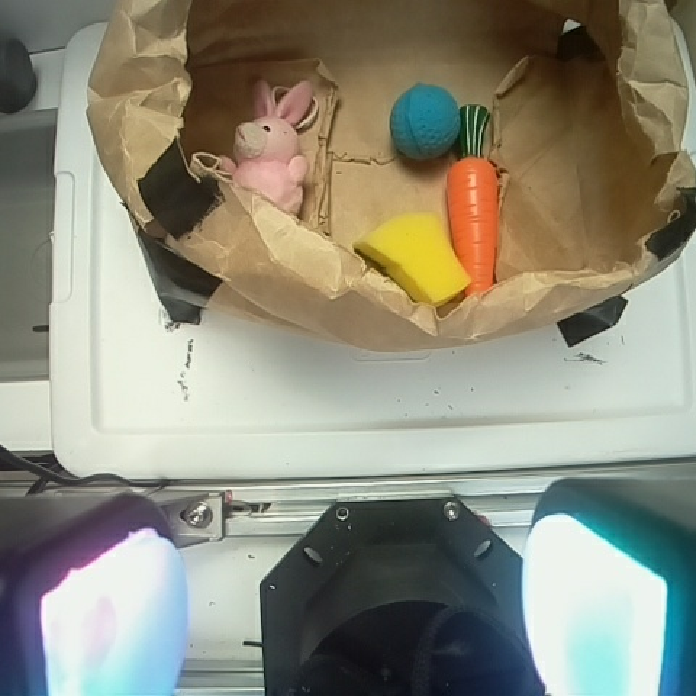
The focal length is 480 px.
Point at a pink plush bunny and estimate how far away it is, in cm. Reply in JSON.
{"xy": [270, 167], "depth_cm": 25.4}
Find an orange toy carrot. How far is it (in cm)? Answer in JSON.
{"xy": [473, 177], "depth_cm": 26.3}
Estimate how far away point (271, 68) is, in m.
0.279
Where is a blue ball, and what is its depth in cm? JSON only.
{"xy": [425, 112], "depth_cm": 25.2}
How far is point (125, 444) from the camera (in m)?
0.278
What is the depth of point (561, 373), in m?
0.277
